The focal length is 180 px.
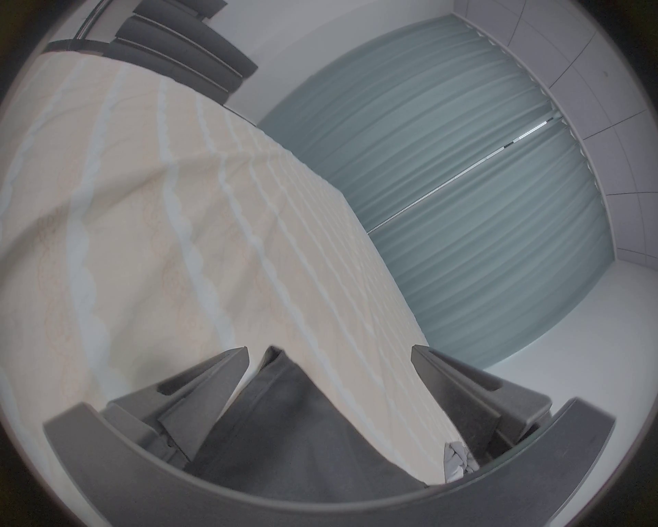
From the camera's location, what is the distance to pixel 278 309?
0.158 meters

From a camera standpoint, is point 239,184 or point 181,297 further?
point 239,184

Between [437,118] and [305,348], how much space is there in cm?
175.0

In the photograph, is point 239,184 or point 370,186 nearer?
point 239,184

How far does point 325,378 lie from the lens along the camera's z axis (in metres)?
0.155

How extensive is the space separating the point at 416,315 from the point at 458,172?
117.9 cm

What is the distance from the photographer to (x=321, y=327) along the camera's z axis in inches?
7.76

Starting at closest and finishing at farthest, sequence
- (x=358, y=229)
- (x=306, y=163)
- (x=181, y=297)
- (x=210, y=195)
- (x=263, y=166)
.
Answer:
(x=181, y=297)
(x=210, y=195)
(x=263, y=166)
(x=358, y=229)
(x=306, y=163)

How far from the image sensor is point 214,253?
12.8 centimetres

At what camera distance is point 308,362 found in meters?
0.150

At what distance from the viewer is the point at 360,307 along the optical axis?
0.325 meters

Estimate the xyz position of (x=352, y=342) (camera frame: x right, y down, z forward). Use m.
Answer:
(0.035, 0.112, 0.235)

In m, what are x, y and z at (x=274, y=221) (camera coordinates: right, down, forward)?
(-0.072, -0.056, 0.233)

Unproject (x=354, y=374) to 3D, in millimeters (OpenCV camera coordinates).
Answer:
(34, 139, 198)

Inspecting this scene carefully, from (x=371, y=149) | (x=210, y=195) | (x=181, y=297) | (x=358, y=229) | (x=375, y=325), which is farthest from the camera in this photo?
(x=371, y=149)

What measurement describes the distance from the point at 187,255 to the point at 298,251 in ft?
0.494

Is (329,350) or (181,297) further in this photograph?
(329,350)

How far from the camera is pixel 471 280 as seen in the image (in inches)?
45.21

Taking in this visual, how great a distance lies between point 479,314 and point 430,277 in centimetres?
55.4

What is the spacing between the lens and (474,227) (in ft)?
3.564

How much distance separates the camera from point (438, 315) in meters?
1.276

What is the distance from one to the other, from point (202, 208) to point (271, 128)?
1.989 m

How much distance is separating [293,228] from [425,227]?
1.251 m
